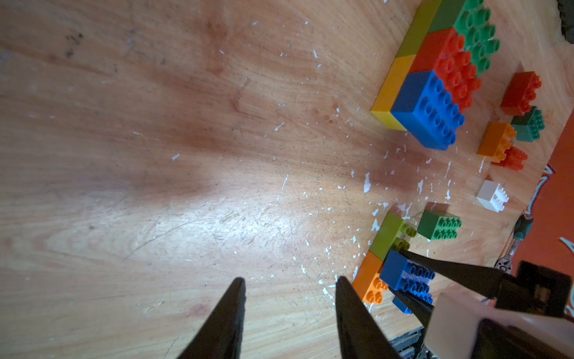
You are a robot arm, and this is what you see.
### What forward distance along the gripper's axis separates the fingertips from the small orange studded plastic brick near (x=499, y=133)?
213mm

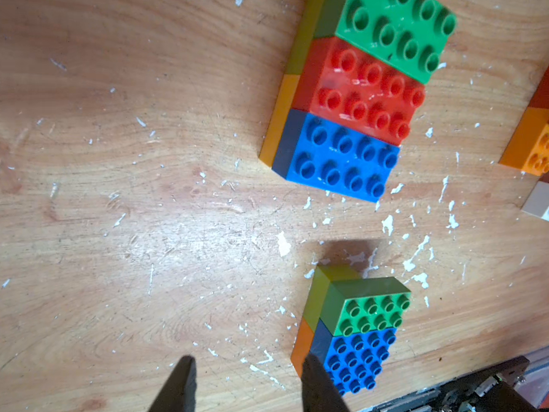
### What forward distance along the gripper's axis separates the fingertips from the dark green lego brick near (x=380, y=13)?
89mm

